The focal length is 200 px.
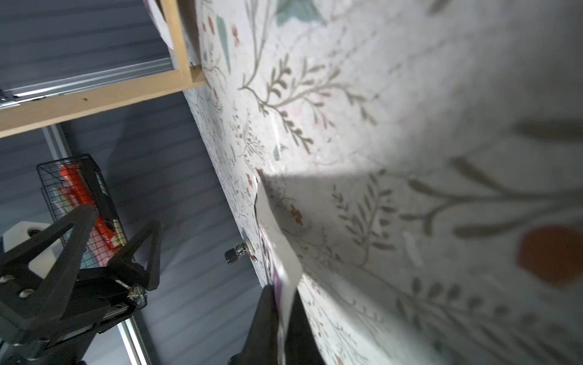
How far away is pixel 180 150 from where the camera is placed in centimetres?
67.7

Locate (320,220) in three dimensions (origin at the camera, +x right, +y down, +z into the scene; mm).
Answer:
(19, 19, 101)

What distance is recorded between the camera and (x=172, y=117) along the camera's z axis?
68.7 cm

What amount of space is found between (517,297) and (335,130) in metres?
0.053

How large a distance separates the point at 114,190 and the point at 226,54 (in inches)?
26.37

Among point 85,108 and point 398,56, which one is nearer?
point 398,56

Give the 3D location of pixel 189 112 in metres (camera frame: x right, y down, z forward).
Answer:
(-0.318, -0.212, 0.701)

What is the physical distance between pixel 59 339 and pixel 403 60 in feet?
0.987

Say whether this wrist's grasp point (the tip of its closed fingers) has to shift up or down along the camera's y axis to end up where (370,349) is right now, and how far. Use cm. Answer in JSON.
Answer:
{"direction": "down", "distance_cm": 2.8}

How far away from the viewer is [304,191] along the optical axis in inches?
4.19

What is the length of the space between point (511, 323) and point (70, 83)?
898 millimetres

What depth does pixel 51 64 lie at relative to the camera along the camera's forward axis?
0.527m

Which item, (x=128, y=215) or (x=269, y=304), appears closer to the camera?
(x=269, y=304)

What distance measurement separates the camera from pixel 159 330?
1.957ft

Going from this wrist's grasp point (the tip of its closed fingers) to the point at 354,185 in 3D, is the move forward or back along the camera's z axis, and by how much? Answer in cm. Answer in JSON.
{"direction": "back", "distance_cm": 2.7}

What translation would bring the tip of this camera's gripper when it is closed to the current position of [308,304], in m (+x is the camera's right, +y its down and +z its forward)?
(0.023, 0.056, 0.090)

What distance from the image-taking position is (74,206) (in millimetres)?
446

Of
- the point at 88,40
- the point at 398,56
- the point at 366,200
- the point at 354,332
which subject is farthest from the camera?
the point at 88,40

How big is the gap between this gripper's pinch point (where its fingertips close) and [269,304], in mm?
18

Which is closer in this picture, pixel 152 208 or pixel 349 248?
pixel 349 248

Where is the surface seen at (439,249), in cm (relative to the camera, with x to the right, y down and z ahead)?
(3.8, 1.6, 4.9)

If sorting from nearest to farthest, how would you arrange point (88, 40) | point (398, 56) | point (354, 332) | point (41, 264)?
point (398, 56) < point (354, 332) < point (41, 264) < point (88, 40)

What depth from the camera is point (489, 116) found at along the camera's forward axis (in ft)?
0.108

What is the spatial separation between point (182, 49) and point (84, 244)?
18.2 centimetres

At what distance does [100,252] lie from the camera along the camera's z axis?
0.450m

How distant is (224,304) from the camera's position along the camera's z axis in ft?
2.143

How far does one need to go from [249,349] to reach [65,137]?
826mm
